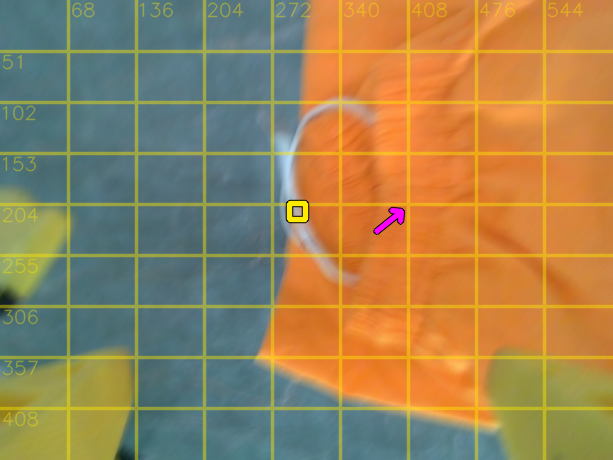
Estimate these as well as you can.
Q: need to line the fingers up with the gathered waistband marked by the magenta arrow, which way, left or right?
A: That's right.
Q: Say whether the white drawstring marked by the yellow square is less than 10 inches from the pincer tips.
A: Yep.
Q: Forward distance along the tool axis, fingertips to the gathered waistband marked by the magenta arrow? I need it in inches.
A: Roughly 4.8 inches ahead of the tips.
